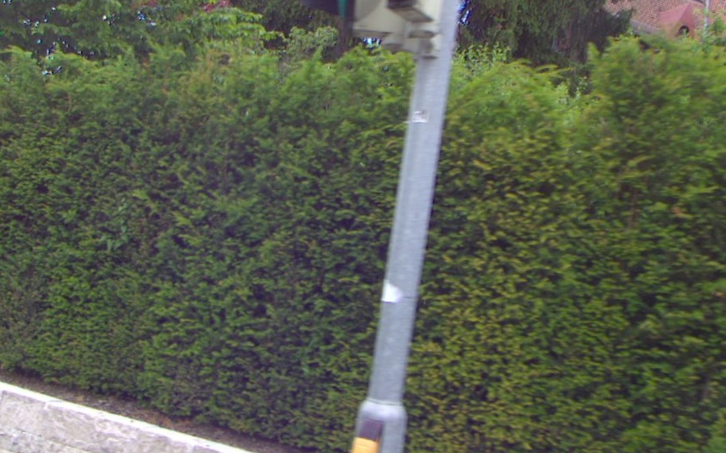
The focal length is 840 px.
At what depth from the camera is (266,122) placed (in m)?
5.31

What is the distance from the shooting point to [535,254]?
14.6ft

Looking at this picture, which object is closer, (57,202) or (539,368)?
(539,368)

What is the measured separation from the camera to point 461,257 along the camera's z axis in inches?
183

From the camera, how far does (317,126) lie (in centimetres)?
519

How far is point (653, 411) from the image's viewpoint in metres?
4.11

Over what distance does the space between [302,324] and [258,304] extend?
1.16ft

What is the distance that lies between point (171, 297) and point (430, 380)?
1.74 m

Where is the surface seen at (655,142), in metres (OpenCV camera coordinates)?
(1.38, -0.37, 4.43)

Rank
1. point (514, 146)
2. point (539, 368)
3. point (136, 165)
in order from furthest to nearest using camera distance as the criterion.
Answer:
point (136, 165) > point (514, 146) > point (539, 368)

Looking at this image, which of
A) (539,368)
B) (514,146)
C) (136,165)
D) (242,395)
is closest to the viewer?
(539,368)

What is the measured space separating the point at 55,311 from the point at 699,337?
4.00 meters

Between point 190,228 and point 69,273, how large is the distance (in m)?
1.02

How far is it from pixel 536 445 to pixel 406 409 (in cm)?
168

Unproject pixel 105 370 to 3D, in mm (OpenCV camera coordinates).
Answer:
(-1694, 906, 5333)

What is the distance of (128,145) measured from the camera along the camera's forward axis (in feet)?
18.5

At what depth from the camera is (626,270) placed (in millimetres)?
4335

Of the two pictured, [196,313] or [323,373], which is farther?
[196,313]

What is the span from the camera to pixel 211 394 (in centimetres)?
498

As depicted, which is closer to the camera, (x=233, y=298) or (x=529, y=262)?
(x=529, y=262)

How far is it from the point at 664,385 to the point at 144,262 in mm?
3112

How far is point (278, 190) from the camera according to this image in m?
5.04

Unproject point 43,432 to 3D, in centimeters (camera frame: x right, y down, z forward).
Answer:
(-203, 125, 507)
